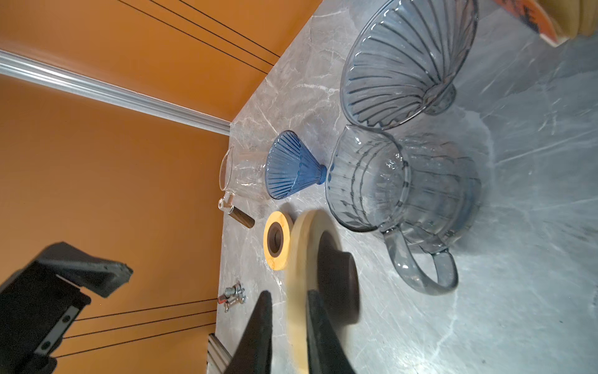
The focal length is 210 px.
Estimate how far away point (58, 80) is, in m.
0.61
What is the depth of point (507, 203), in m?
0.16
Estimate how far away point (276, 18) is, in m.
0.48
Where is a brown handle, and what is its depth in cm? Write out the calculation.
Location: (237, 213)
Opposite edges: (231, 210), (253, 225)
Span in the image = √((253 - 231)² + (225 - 210)²) = 27 px
Real span ≈ 5.8 cm
Depth = focal length · real span / span in the image = 210 · 5.8 / 27 = 45.1 cm
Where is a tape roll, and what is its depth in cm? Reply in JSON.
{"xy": [279, 225], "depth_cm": 38.9}
